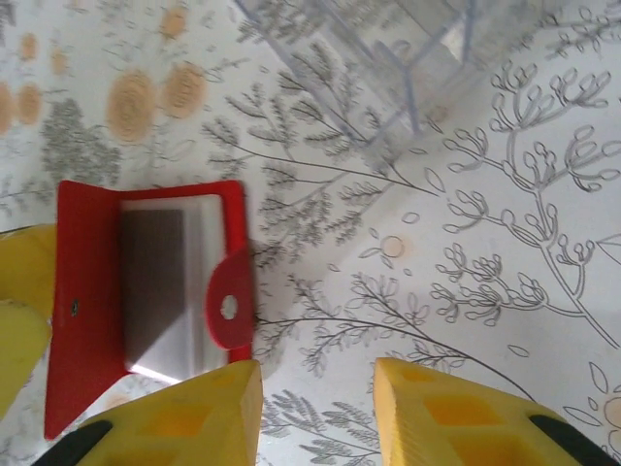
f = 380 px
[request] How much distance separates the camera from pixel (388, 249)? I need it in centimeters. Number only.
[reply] 15.5
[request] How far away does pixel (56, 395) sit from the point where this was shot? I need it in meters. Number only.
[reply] 0.159
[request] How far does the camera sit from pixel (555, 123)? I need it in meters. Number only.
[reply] 0.128
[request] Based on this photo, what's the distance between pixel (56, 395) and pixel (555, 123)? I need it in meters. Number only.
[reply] 0.221
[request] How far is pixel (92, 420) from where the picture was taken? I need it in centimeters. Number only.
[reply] 6.5
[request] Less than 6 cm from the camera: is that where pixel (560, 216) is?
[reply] No
